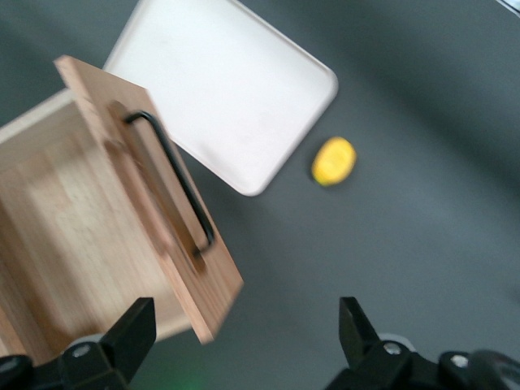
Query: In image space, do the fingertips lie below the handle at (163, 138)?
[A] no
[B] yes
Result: B
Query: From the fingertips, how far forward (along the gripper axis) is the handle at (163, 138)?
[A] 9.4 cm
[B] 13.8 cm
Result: B
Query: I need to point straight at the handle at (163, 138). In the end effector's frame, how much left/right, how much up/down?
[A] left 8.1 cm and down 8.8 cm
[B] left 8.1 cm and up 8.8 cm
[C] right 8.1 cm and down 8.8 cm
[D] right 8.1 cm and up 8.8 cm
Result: B
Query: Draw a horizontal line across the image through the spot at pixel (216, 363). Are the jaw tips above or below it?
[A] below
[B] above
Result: B
